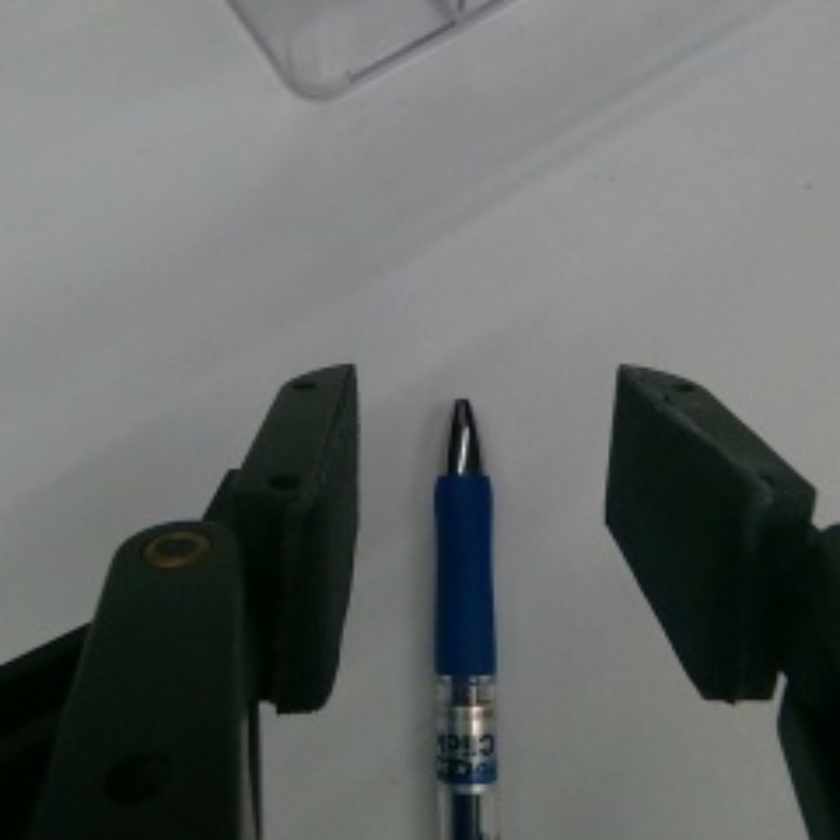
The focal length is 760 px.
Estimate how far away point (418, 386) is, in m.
0.163
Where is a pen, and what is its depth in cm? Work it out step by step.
Pixel: (463, 491)
Edge pixels: (434, 620), (490, 619)
Size in the image = √((490 − 434)² + (620 − 619)²) = 56 px
Real size ≈ 1.1 cm
Distance = focal length × real size / size in the image = 760 × 1.1 / 56 = 14.9 cm
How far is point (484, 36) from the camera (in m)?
0.182
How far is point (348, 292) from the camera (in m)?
0.165
